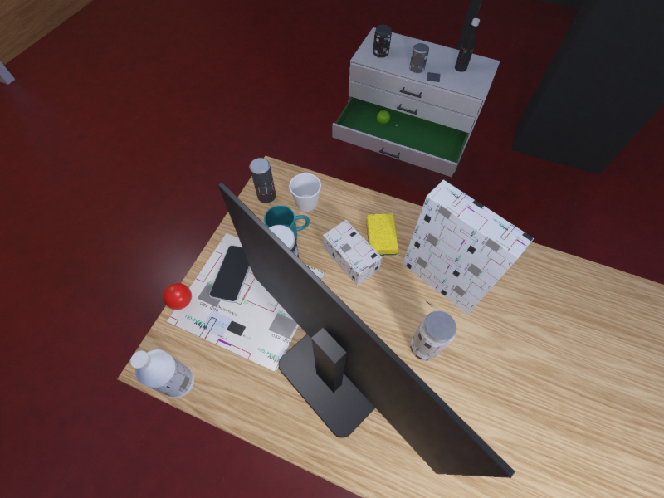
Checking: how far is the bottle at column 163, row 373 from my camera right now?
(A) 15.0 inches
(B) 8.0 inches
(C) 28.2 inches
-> (C) 28.2 inches
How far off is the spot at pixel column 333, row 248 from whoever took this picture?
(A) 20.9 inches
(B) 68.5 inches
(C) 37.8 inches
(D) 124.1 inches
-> (C) 37.8 inches
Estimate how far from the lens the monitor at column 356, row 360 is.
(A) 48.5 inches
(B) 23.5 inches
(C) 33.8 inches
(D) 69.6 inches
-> (B) 23.5 inches
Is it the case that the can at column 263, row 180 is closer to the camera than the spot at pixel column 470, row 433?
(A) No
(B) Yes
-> (A) No
